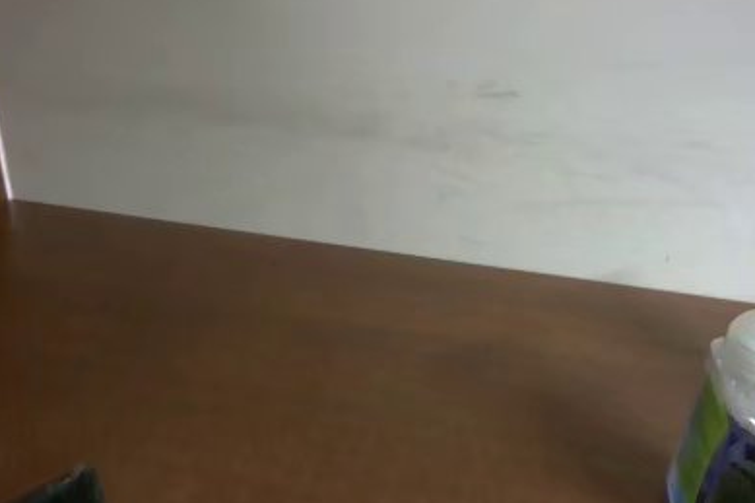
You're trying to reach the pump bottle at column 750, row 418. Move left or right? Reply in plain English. Relative to the gripper, the pump bottle at column 750, row 418 is on the right.
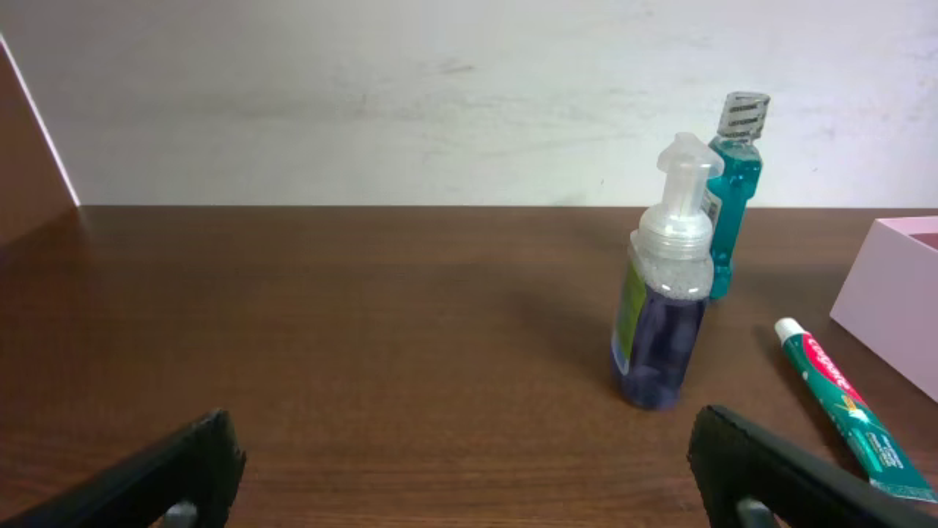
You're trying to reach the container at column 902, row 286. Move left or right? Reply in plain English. Relative to the gripper, the container at column 902, row 286 is on the right.
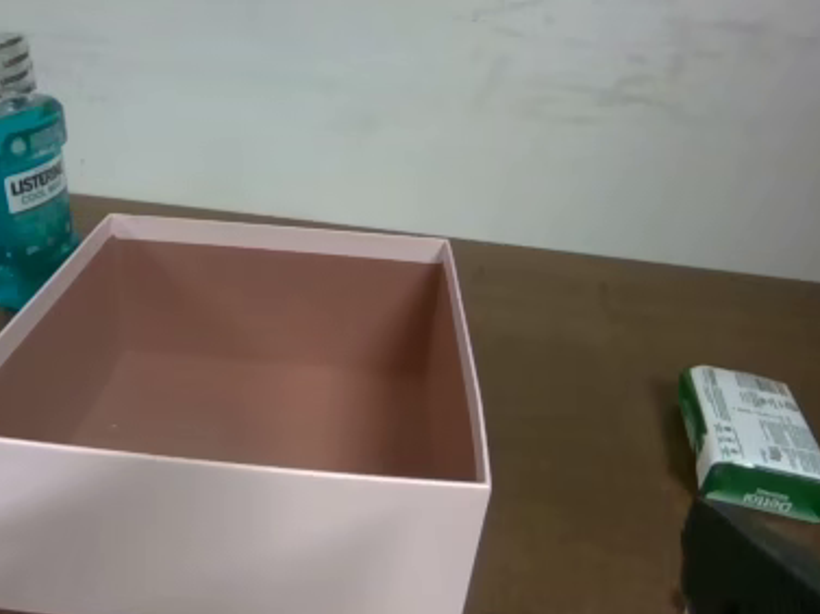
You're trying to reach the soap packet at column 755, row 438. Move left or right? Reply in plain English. Relative to the gripper, the soap packet at column 755, row 438 is on the right.
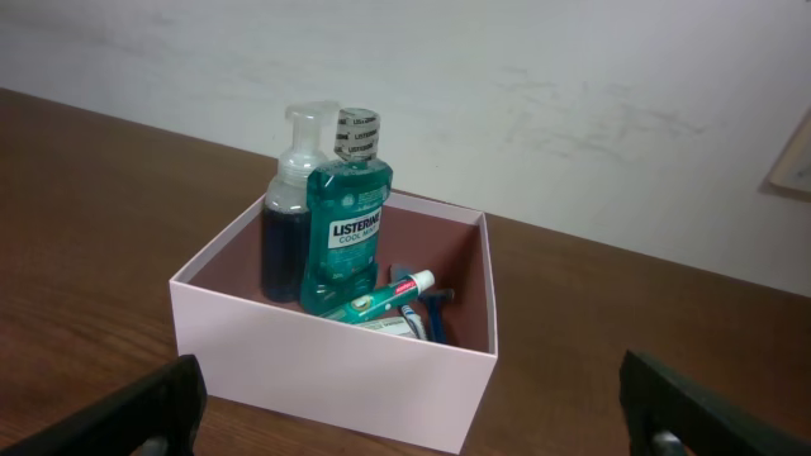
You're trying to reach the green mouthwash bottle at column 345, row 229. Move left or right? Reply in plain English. Relative to the gripper, the green mouthwash bottle at column 345, row 229 is on the left.
